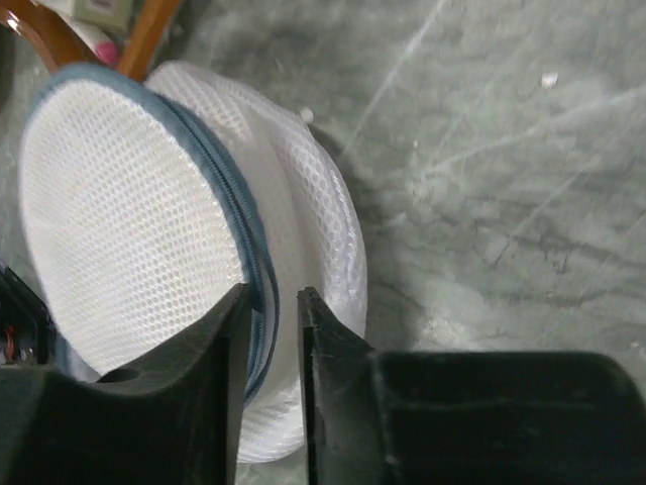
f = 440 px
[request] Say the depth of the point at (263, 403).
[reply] approx. 17.7 cm
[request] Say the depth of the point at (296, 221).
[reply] approx. 16.5 cm
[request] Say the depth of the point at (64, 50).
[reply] approx. 26.8 cm
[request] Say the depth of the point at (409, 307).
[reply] approx. 18.1 cm
